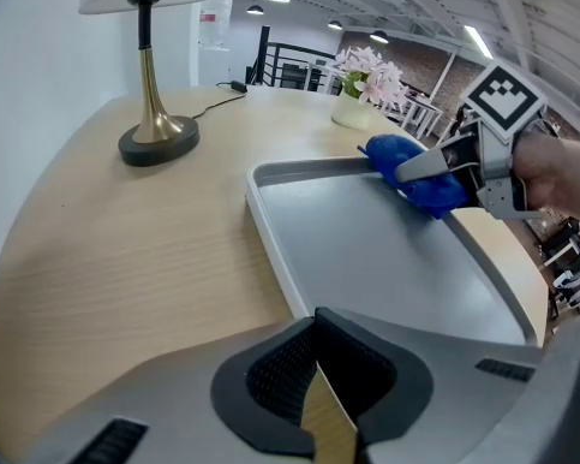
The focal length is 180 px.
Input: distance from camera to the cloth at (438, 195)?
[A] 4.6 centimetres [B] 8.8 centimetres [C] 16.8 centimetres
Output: [C]
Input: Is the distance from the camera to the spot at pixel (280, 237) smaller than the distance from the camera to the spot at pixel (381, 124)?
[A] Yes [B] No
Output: [A]
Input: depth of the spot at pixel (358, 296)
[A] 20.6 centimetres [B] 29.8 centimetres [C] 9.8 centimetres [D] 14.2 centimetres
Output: [D]
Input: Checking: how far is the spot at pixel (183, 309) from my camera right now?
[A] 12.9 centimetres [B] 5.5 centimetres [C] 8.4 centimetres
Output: [A]
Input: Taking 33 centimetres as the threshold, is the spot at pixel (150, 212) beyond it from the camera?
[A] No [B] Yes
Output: [A]
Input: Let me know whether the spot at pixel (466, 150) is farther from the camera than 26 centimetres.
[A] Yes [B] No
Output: [B]
